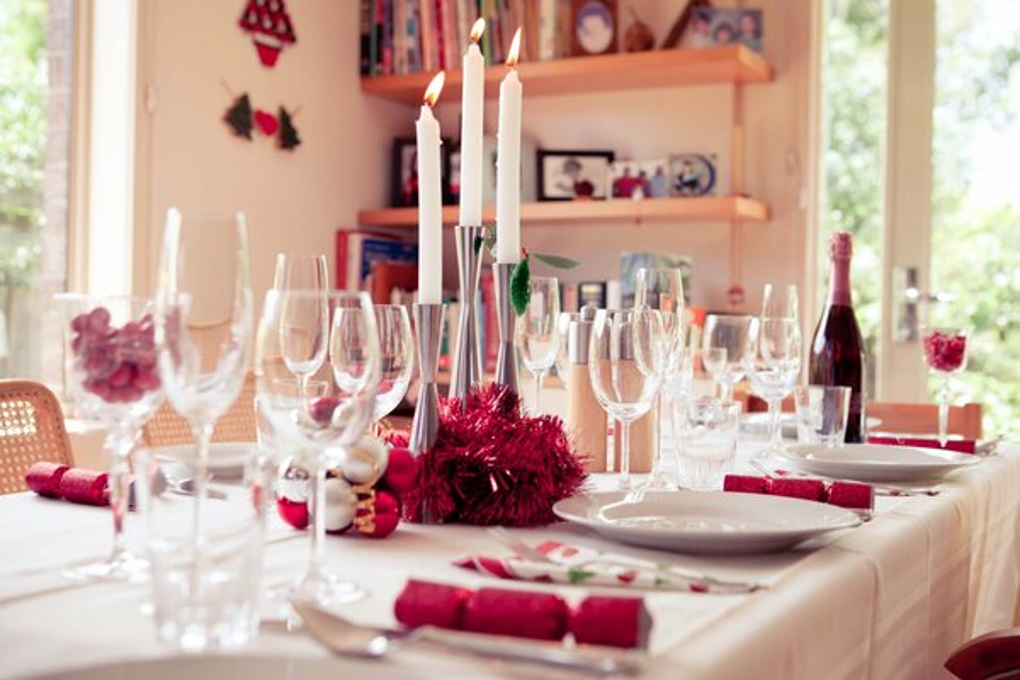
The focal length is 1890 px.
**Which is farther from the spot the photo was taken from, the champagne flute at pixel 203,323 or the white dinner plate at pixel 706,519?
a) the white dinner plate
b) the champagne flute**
a) the white dinner plate

